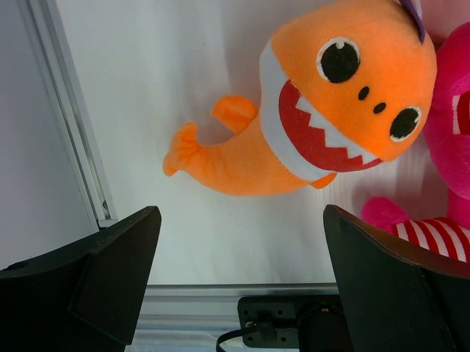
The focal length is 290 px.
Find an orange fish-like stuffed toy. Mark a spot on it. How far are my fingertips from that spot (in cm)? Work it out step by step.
Where the fingertips would meet: pixel (240, 213), depth ≈ 14.9 cm
Orange fish-like stuffed toy: pixel (348, 69), depth ≈ 15.8 cm
Ahead = object depth - fingertip depth = 15.8 - 14.9 = 0.9 cm
Right of the fingertips ≈ 6.0 cm
Down from the fingertips ≈ -7.9 cm
Distance = √(ahead² + right² + down²) = √(0.9² + 6.0² + (-7.9)²) = 10.0 cm
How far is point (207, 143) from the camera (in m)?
0.29
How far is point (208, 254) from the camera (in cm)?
33.1
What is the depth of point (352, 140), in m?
0.17
